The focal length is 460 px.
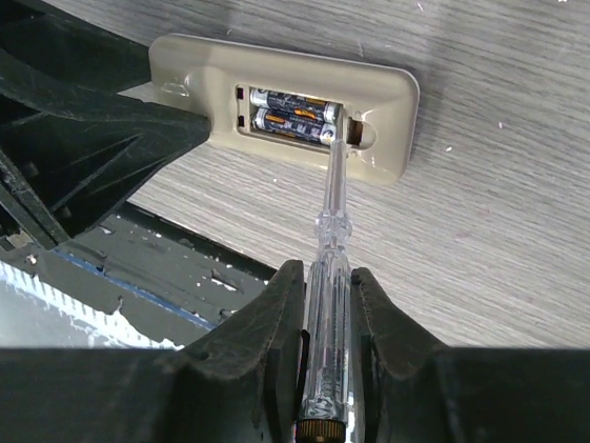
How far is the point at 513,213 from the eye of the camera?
0.195 metres

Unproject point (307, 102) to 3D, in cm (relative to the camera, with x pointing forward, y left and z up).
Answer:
(19.4, -0.6, 5.1)

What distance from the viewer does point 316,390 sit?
0.106 metres

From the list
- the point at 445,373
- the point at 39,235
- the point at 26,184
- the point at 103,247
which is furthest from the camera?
the point at 103,247

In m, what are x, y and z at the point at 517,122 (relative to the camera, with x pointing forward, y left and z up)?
(0.177, -0.091, 0.040)

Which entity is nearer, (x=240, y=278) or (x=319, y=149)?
(x=319, y=149)

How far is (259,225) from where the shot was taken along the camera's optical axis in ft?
0.871

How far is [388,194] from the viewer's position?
219mm

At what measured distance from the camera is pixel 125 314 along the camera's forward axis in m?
0.363

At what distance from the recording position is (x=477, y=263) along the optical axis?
214 mm

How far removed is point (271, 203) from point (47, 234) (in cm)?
11.0

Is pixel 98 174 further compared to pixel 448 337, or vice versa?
pixel 448 337

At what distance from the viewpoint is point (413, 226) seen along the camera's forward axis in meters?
0.221

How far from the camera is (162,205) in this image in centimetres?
29.4

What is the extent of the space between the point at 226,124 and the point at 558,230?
0.157 m

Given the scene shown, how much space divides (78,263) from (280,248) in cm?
18.3

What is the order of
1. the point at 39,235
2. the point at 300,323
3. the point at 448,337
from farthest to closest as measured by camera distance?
the point at 448,337, the point at 39,235, the point at 300,323

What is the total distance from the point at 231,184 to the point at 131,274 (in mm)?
130

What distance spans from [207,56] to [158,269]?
170 millimetres

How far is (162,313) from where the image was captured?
341 mm

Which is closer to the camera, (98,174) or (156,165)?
(98,174)

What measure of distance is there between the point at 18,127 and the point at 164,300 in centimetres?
20.3

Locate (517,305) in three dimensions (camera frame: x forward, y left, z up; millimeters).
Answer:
(215, -110, -42)
